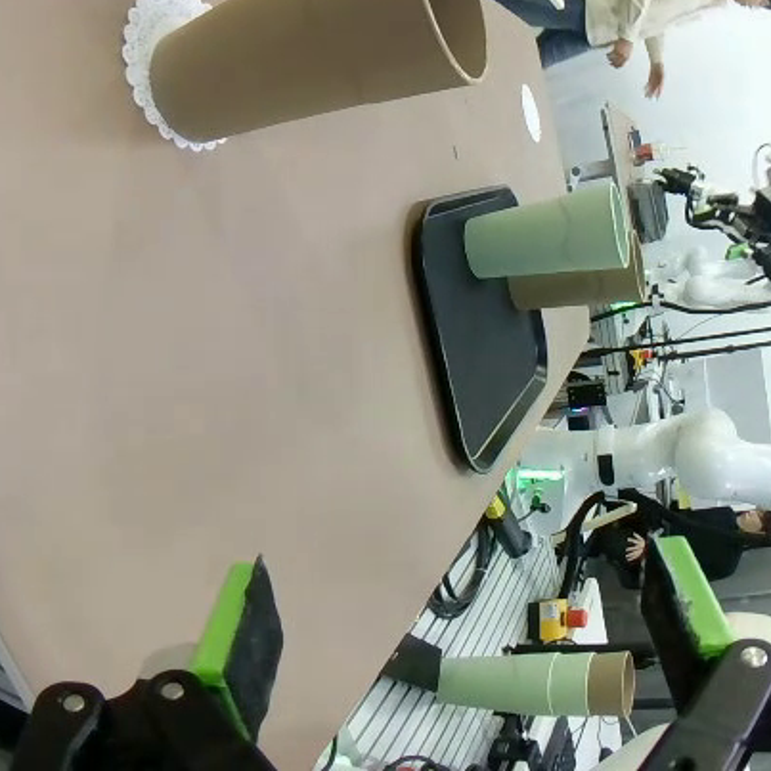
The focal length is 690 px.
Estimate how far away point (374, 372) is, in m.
0.503
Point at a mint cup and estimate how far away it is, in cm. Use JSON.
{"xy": [576, 230], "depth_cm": 65.4}
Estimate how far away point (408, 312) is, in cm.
57.0
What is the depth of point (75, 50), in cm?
26.8
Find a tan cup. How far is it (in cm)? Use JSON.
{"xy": [375, 20], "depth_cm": 26.3}
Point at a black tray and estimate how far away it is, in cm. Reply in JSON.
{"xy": [490, 349], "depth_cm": 73.6}
